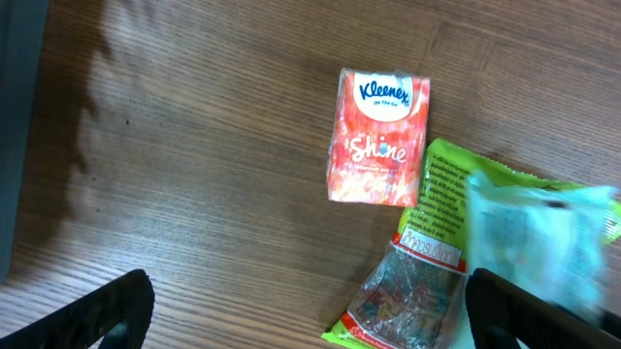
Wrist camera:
Homework: given the wrist camera view, must the robot's hand move up or down to point directly at the packet seen at (382,101)?
Up

Compute the lateral displacement of the packet seen at (382,101) from the center of the fingertips. Report lengths in cm.
Right: 3.9 cm

Teleop check — nudging the hand 20 cm forward, would it still be short of the packet seen at (382,101)? (yes/no)
No

